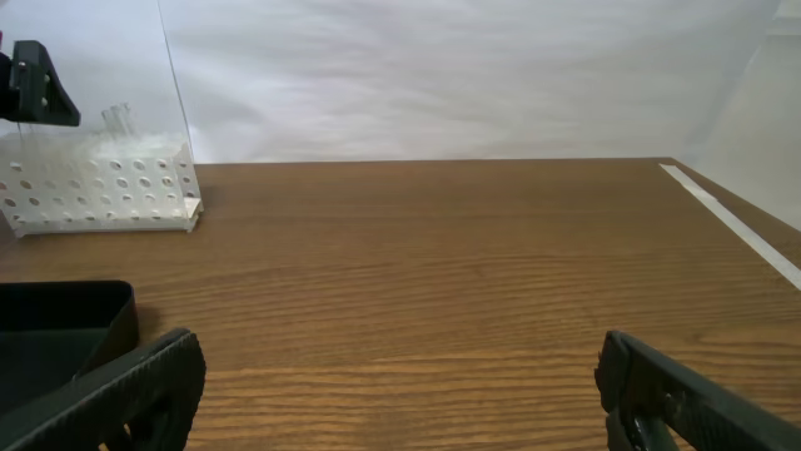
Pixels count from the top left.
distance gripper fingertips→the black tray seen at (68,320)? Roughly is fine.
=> Approximately 35 cm.
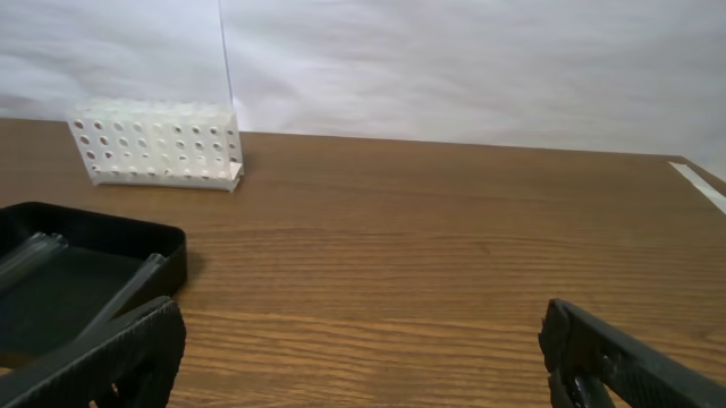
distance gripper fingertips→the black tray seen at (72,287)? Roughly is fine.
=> Approximately 33 cm.
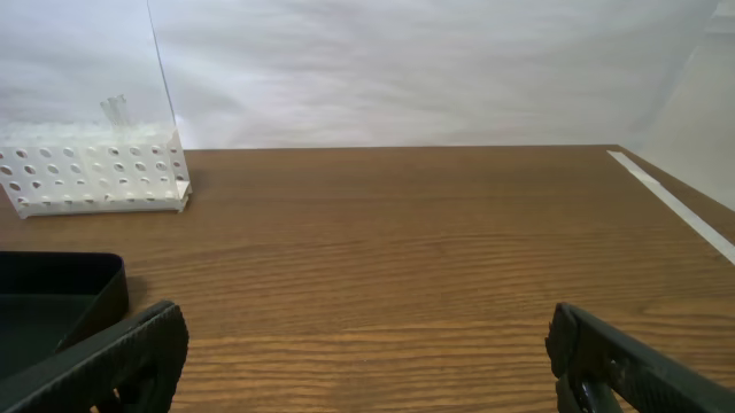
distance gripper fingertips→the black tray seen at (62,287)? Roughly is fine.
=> Approximately 35 cm.
